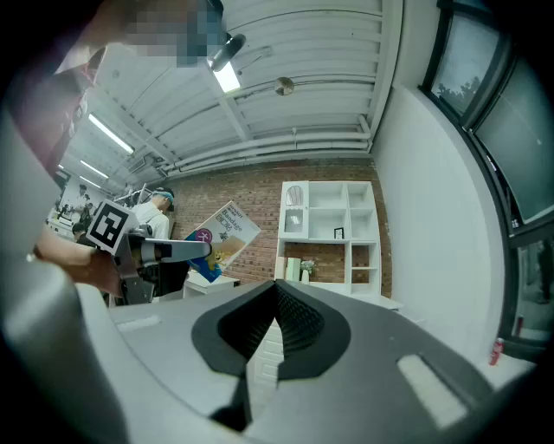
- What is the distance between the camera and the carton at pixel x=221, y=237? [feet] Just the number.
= 0.7
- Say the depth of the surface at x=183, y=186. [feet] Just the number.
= 7.9
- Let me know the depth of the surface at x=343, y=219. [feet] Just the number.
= 4.4
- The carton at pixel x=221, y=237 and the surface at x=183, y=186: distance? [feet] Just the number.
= 9.8
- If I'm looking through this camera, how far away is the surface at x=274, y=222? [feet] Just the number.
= 5.5
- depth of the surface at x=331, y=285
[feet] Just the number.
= 4.0
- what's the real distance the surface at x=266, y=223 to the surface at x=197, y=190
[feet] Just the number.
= 5.2
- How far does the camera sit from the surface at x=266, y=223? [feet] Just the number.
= 5.6
